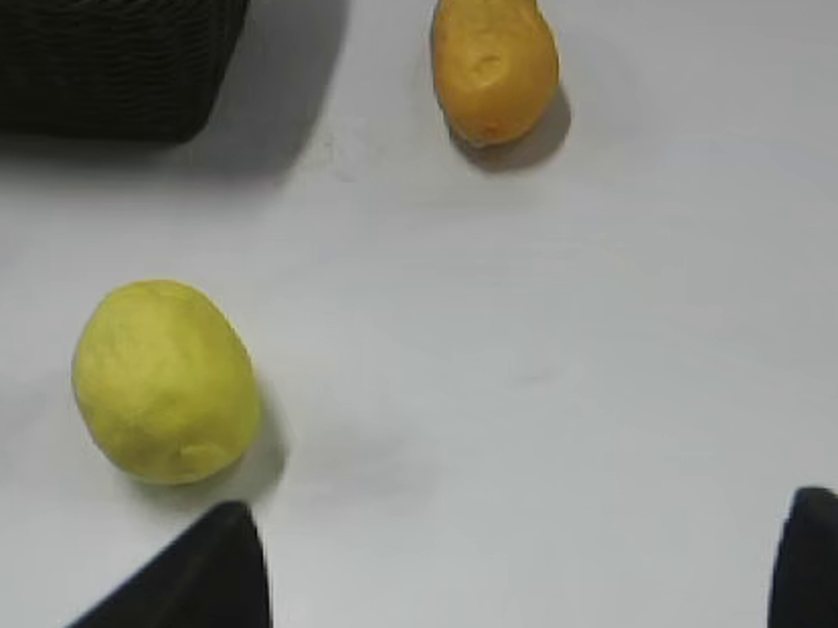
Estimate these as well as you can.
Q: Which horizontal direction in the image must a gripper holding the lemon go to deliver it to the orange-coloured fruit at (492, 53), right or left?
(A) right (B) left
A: A
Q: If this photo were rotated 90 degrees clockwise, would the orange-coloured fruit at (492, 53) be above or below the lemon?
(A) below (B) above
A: A
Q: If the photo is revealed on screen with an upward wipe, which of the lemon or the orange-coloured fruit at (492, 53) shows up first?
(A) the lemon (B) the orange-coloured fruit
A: A
